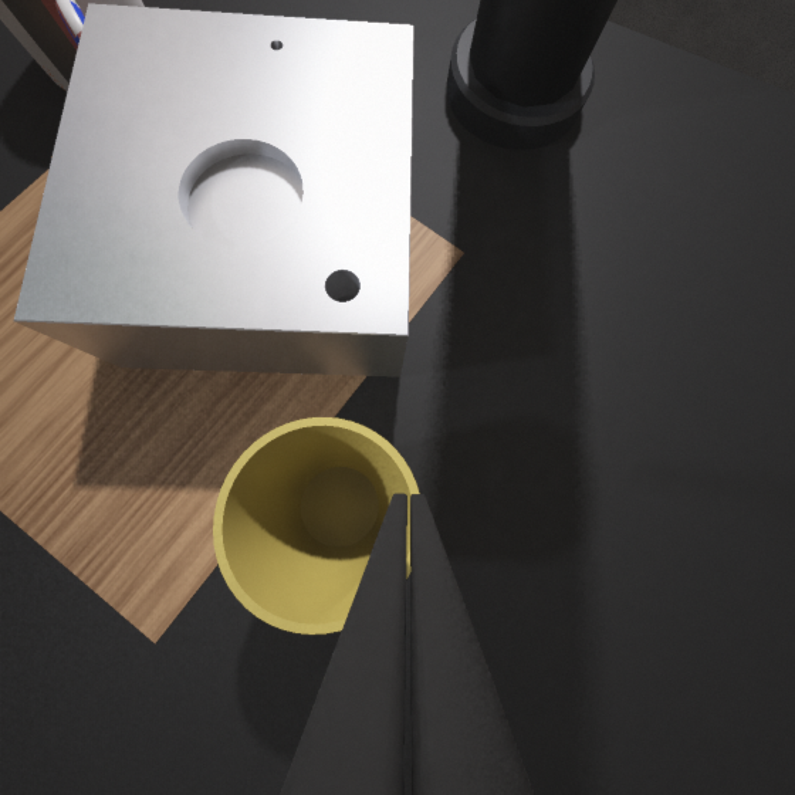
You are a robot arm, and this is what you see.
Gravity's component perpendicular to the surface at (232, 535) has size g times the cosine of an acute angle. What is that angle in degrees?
81°.
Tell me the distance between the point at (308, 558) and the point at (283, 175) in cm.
17.0 centimetres.
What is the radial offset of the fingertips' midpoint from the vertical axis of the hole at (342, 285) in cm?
8.7 centimetres.
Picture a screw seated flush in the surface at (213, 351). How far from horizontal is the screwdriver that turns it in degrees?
0°.
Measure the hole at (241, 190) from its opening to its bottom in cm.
0.8 centimetres.
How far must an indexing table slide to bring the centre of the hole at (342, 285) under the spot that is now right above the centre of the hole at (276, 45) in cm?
12.3 centimetres.
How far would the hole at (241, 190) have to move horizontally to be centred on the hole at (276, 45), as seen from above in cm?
7.7 centimetres.
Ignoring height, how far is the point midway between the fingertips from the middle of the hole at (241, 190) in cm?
14.2 centimetres.
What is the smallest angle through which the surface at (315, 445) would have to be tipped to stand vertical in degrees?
10°.
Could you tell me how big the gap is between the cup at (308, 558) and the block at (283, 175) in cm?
3.5 centimetres.
